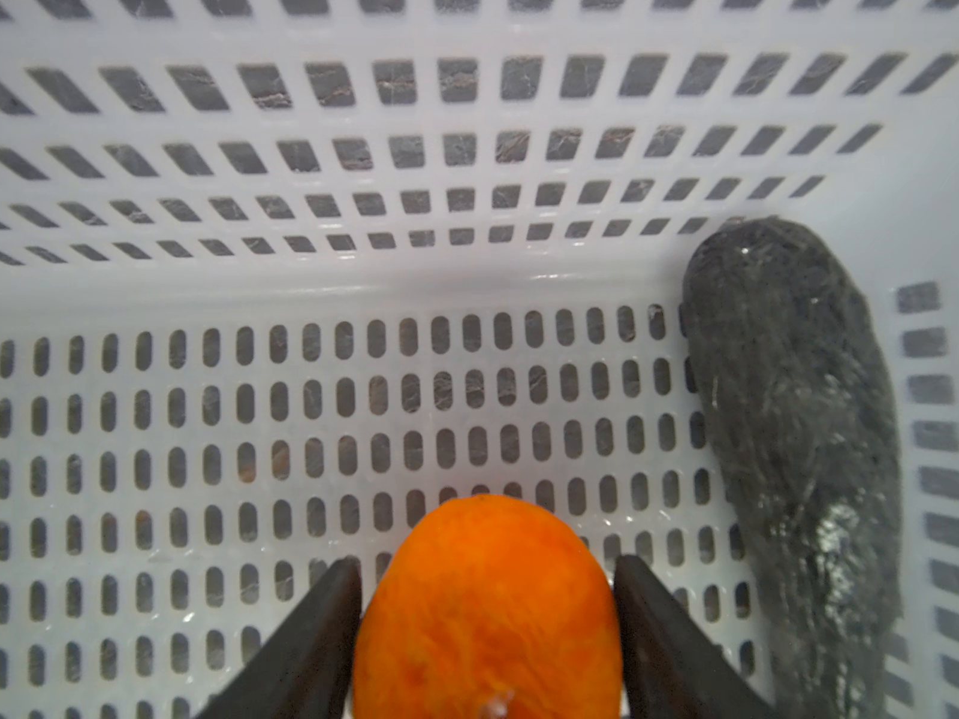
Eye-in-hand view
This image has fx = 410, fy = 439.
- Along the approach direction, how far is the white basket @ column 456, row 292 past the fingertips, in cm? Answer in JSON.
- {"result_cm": 5.2}
